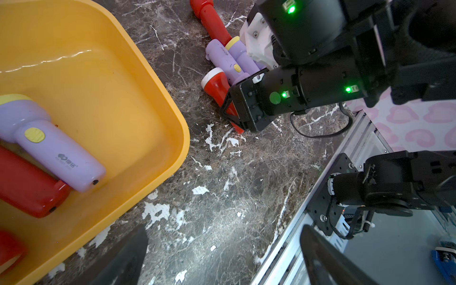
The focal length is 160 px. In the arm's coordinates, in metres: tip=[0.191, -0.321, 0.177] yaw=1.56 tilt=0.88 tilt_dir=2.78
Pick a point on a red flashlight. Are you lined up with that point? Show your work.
Red flashlight: pixel (37, 187)
Where the gripper would land if it went straight down: (181, 214)
Error right in the picture ≈ -0.152 m
Error up in the picture ≈ 0.030 m
Picture right, in the arm's axes = (cos(yaw), sin(yaw)) = (cos(1.56), sin(1.56)) = (0.011, 1.000)
Picture up, in the arm's axes = (-sin(yaw), cos(yaw)) = (-1.000, 0.011)
Move = error right × picture right + error up × picture up = -0.152 × (0.011, 1.000) + 0.030 × (-1.000, 0.011) = (-0.032, -0.152) m
Target = tip + move = (0.191, -0.321) + (-0.032, -0.152) = (0.159, -0.473) m
Distance to move = √((-0.032)² + (-0.152)²) = 0.155 m
Lined up (within 0.02 m)? 0.155 ≥ 0.02, so no
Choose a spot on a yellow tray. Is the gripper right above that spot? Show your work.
Yellow tray: pixel (73, 61)
Where the gripper would land if it went straight down: (181, 214)
Error right in the picture ≈ -0.174 m
Error up in the picture ≈ 0.200 m
Picture right, in the arm's axes = (cos(yaw), sin(yaw)) = (cos(1.56), sin(1.56)) = (0.011, 1.000)
Picture up, in the arm's axes = (-sin(yaw), cos(yaw)) = (-1.000, 0.011)
Move = error right × picture right + error up × picture up = -0.174 × (0.011, 1.000) + 0.200 × (-1.000, 0.011) = (-0.202, -0.172) m
Target = tip + move = (0.191, -0.321) + (-0.202, -0.172) = (-0.011, -0.493) m
Distance to move = √((-0.202)² + (-0.172)²) = 0.265 m
Lined up (within 0.02 m)? 0.265 ≥ 0.02, so no
